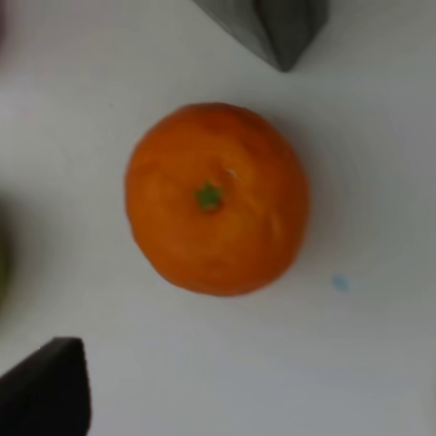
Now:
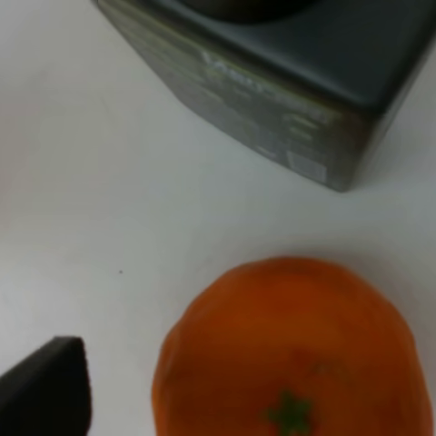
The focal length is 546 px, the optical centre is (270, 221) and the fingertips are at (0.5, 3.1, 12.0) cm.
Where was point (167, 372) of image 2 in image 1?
[133, 165]
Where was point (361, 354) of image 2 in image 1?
[257, 168]
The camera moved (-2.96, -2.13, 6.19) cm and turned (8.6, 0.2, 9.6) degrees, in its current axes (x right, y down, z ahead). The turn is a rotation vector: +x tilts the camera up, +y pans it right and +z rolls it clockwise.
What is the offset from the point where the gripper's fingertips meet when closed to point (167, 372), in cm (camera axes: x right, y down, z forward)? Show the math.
Same point in image 1: (133, 165)
Lens distortion: small
With the camera's turn undone = (133, 165) rotated by (-8.6, -0.2, -9.6) degrees = (131, 271)
Disparity in y = 271 - 372 = -101 px
Pixels from centre = 271 - 221 = 50 px
Depth = (focal length × move down - pixels from centre × move ahead) / disparity = (546 × (-2.13) - 50 × 6.19) / (-101) = (-1162.98 - 309.5) / (-101) = -1472.48 / (-101) = 14.6 cm
Right of the camera = (x - centre x) × depth / focal length = (167 - 270) × 14.6 / 546 = -2.8 cm
Down from the camera = (y - centre y) × depth / focal length = (372 - 221) × 14.6 / 546 = 4.0 cm
Offset = (right, down, depth) - fingertips = (-2.8, 4.0, 14.6) - (0.5, 3.1, 12.0) = (-3.3, 0.9, 2.6) cm
Would closing now pinch that exact spot? no
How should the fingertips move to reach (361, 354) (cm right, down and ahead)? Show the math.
Same point in image 1: (257, 168)
Lens distortion: small
With the camera's turn undone = (257, 168) rotated by (-8.6, -0.2, -9.6) degrees = (253, 253)
Disparity in x = 253 - 361 = -108 px
Pixels from centre = 253 - 270 = -17 px
Depth = (focal length × move right - pixels from centre × move ahead) / disparity = (546 × (-2.96) - (-17) × 6.19) / (-108) = (-1616.16 - (-105.23)) / (-108) = -1510.93 / (-108) = 14.0 cm
Right of the camera = (x - centre x) × depth / focal length = (361 - 270) × 14.0 / 546 = 2.3 cm
Down from the camera = (y - centre y) × depth / focal length = (354 - 221) × 14.0 / 546 = 3.4 cm
Offset = (right, down, depth) - fingertips = (2.3, 3.4, 14.0) - (0.5, 3.1, 12.0) = (1.8, 0.3, 2.0) cm
Would closing now pinch that exact spot? no
